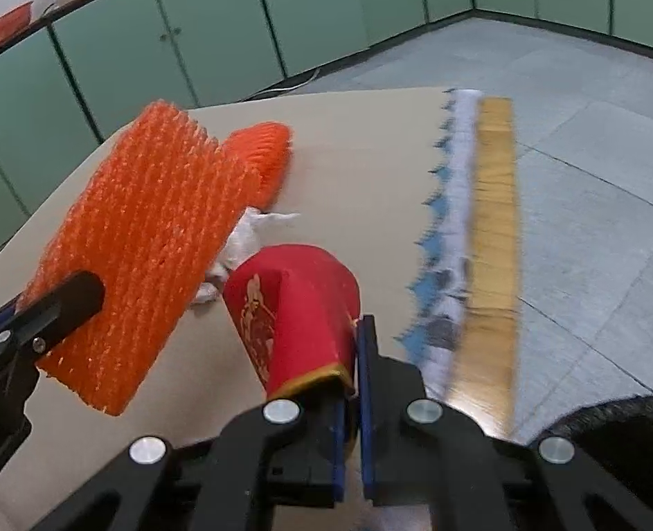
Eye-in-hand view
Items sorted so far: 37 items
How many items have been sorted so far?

37 items have been sorted so far.

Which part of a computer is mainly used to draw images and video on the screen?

The graphics card (GPU)

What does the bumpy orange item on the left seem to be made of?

It seems to be made of plastic bubble wrap.

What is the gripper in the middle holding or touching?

A red pouch with gold trim

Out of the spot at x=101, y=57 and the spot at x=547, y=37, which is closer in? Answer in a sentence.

Between the spot at x=101, y=57 and the spot at x=547, y=37, the lens is nearest to the spot at x=101, y=57.

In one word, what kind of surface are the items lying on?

Table

